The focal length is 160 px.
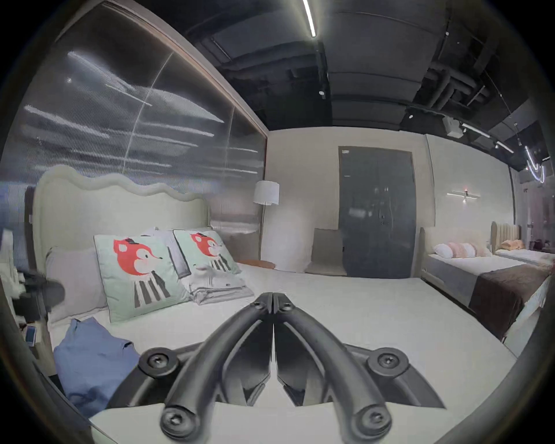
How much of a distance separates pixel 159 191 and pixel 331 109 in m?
2.709

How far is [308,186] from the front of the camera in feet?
9.243

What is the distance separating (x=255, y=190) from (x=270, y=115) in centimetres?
205.0

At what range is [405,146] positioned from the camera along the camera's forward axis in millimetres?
2233

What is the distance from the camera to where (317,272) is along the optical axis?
155.4 cm

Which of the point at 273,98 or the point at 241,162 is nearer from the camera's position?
the point at 241,162

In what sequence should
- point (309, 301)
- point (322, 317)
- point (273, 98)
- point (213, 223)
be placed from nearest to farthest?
1. point (322, 317)
2. point (309, 301)
3. point (213, 223)
4. point (273, 98)

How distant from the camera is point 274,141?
304.5 cm

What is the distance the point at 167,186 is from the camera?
3.676 feet

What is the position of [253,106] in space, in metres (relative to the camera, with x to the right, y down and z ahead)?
(-0.576, -2.760, 3.233)

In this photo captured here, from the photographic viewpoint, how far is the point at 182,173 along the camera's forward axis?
1.292 meters

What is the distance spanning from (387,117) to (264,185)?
2460mm

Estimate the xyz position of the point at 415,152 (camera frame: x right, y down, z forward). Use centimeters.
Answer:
(257.0, -131.6, 216.9)

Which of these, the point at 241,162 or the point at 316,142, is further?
the point at 316,142

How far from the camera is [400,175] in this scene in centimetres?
230.0

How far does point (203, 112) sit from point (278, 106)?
224.2cm

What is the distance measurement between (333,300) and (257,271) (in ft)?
2.110

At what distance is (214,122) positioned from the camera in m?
1.611

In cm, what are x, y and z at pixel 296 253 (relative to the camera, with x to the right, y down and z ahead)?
(34.0, 54.1, 285.6)

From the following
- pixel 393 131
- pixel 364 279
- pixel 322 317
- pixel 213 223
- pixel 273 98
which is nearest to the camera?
pixel 322 317

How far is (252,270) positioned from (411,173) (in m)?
3.039

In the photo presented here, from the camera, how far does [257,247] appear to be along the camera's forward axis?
284.7 centimetres

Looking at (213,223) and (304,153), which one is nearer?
(213,223)
